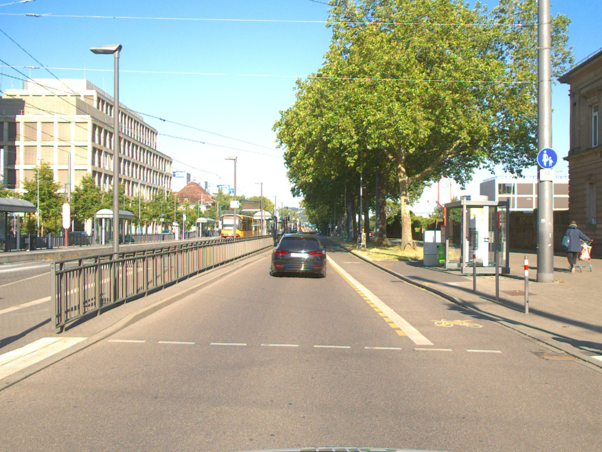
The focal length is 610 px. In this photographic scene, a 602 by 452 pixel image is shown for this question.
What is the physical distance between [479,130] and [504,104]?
6.68ft

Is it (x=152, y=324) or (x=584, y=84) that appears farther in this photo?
(x=584, y=84)

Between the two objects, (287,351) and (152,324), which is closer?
(287,351)

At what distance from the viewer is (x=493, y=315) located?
11592 millimetres

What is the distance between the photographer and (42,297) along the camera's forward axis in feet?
43.4

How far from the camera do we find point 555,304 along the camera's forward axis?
12825 millimetres

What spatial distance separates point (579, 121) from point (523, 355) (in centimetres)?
2927

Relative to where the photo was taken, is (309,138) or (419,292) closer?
(419,292)

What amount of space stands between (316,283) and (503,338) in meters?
9.09

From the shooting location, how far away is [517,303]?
518 inches

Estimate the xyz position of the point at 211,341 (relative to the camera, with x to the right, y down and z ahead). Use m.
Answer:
(-1.22, 1.49, 8.31)

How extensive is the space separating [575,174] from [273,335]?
29549 mm

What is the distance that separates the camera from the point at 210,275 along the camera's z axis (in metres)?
18.4

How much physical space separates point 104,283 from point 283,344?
3759 millimetres

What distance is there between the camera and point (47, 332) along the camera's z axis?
28.5 feet

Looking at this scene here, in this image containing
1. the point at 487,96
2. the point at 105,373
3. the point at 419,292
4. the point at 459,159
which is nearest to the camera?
the point at 105,373

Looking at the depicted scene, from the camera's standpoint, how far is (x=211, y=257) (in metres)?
20.7

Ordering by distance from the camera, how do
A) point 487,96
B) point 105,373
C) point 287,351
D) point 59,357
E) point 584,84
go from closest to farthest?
point 105,373
point 59,357
point 287,351
point 584,84
point 487,96

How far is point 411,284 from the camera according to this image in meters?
18.7

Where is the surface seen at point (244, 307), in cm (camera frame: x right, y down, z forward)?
(-110, 152, 1194)

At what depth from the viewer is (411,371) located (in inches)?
261

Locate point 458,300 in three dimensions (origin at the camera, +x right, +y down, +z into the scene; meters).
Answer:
(3.66, 1.64, 14.02)

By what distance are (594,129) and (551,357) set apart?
92.8ft
